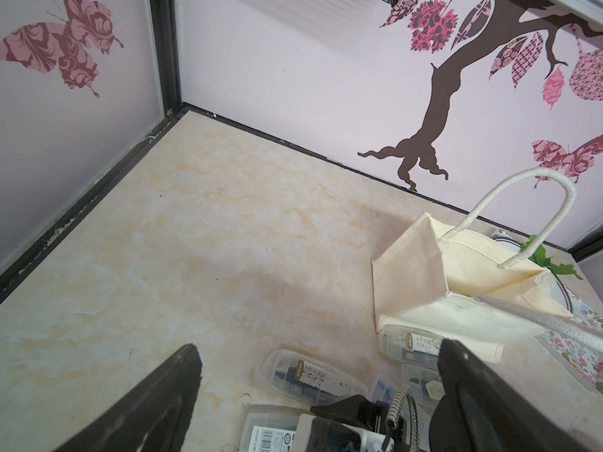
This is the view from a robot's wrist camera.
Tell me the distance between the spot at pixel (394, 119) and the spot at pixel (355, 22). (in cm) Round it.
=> 20
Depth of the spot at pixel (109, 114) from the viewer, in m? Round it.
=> 0.45
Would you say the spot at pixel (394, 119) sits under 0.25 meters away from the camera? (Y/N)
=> N
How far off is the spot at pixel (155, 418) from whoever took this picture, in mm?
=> 79
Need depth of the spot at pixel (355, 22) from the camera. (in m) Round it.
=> 0.45
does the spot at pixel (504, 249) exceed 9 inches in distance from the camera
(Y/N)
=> Y
